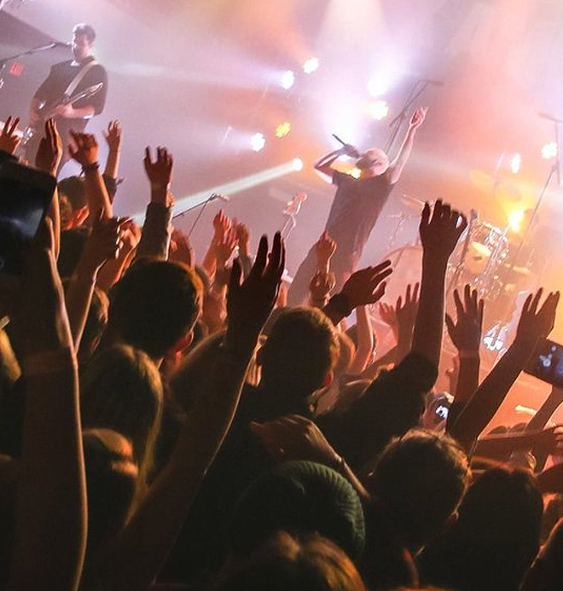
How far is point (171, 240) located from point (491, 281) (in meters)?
8.92

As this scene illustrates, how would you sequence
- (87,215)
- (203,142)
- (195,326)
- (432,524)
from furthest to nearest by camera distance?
(203,142), (87,215), (195,326), (432,524)

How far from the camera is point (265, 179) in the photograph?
45.6ft

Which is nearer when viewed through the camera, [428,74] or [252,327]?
[252,327]

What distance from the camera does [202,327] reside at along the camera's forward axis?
2.84m

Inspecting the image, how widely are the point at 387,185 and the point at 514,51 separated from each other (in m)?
8.05

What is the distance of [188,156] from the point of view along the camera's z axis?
13.4m

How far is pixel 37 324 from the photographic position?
1189mm

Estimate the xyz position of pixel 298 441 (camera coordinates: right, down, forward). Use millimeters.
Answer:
(38, 339, 1797)

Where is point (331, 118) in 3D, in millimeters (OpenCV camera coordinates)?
(905, -3224, 14069)

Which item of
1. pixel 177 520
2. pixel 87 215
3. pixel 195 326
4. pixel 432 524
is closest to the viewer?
pixel 177 520

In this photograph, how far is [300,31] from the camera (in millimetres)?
13860

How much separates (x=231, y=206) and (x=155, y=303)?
480 inches

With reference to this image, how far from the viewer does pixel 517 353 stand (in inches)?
111

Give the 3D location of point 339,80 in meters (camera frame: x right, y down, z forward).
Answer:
(1.06, -3.90, 14.04)

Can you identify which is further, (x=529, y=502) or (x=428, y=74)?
(x=428, y=74)

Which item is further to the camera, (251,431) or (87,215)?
(87,215)

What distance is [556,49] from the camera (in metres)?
13.5

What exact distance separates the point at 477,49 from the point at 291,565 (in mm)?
14174

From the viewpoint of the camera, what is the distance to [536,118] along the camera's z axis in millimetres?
13784

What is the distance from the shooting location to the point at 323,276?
135 inches

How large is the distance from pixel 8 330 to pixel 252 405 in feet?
2.30

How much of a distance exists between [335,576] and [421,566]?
2.74 feet
